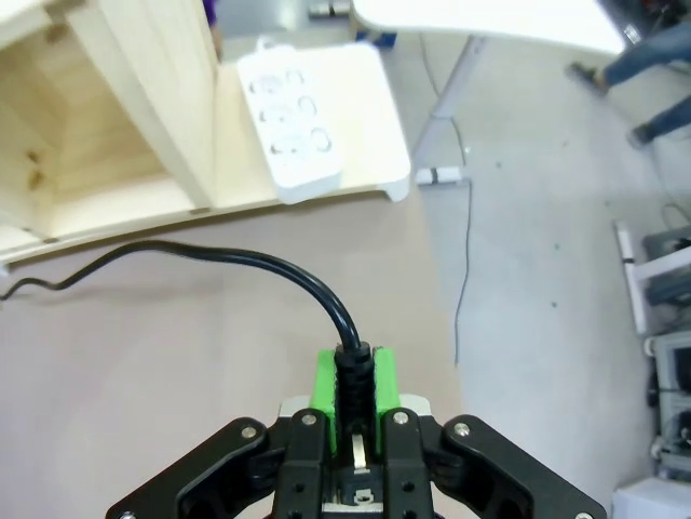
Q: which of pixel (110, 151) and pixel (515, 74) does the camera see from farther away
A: Pixel (515, 74), I'd say.
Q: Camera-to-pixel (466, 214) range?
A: Pixel (466, 214) sits about 1.43 metres away.
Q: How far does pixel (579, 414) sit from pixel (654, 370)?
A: Around 0.50 metres.
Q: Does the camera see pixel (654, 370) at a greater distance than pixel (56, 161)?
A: Yes.
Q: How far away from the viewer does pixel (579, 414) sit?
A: I'd say 1.27 metres.
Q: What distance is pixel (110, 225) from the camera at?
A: It's roughly 0.36 metres from the lens.
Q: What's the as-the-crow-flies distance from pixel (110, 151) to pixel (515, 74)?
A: It comes to 1.87 metres.
